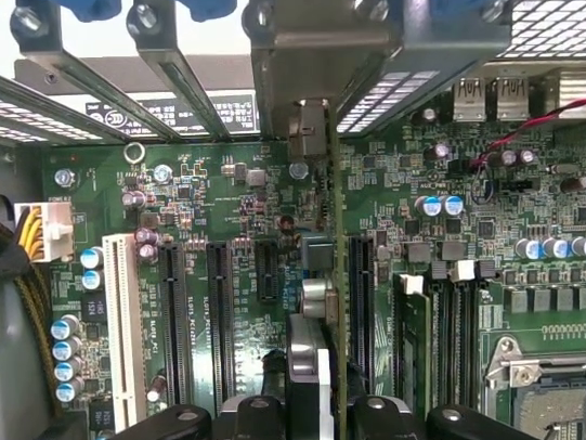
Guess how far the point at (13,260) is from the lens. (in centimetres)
13.9 centimetres
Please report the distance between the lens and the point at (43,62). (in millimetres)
80 millimetres
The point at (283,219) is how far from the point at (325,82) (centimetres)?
9.0 centimetres
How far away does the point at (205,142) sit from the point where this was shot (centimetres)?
18.2 centimetres
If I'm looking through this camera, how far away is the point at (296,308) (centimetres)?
18.7 centimetres
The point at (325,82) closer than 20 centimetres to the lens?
Yes
